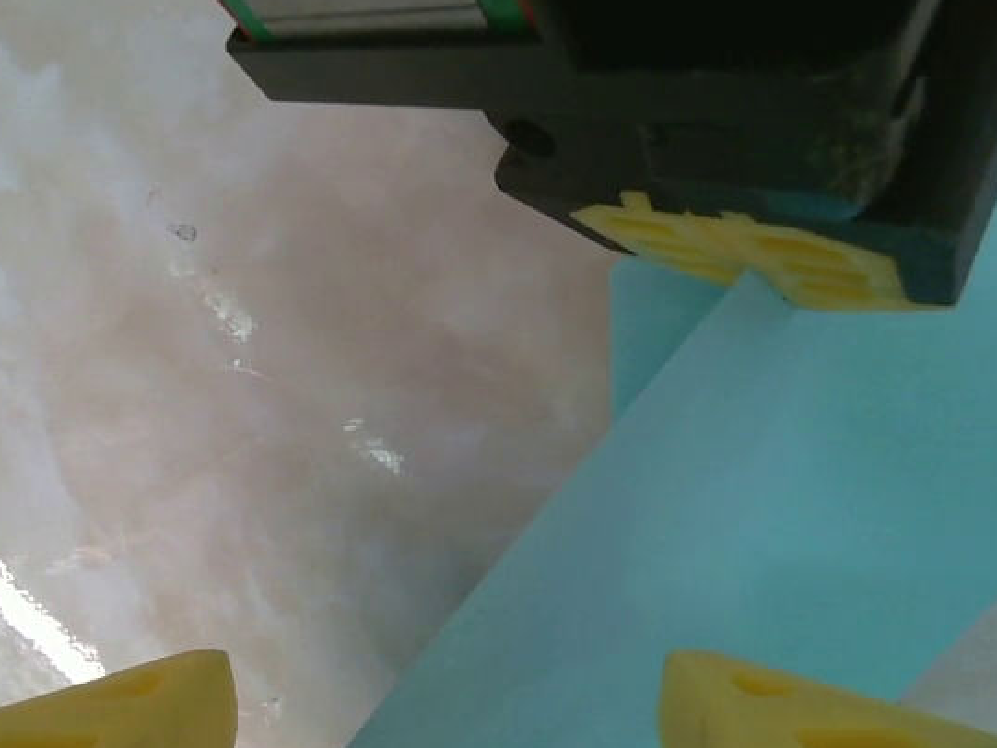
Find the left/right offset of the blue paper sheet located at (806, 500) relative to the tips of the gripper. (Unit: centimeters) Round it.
right 7

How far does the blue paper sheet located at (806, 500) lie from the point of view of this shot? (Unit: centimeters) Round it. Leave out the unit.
14

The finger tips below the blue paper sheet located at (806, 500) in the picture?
yes

